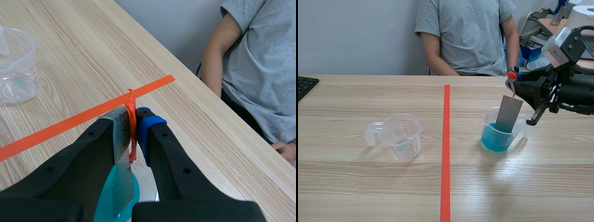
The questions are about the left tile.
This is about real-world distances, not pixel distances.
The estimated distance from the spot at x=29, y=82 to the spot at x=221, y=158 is 34.9 cm.
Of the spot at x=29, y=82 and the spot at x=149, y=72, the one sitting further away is the spot at x=149, y=72.
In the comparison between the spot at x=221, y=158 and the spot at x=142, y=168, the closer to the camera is the spot at x=142, y=168.
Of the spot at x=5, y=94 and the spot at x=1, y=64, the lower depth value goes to the spot at x=5, y=94.
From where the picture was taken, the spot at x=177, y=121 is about 36.1 cm away.
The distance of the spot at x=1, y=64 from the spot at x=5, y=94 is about 10.0 cm.
